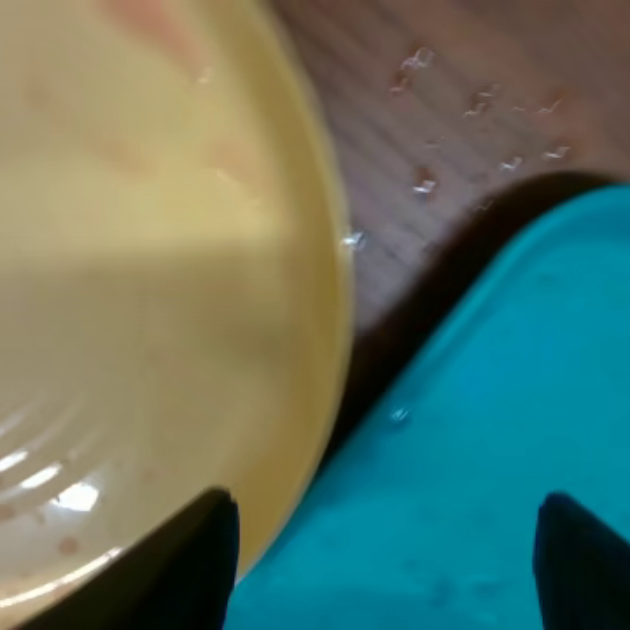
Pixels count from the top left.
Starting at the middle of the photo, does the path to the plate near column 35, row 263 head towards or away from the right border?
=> away from
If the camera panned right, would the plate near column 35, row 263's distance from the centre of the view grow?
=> yes
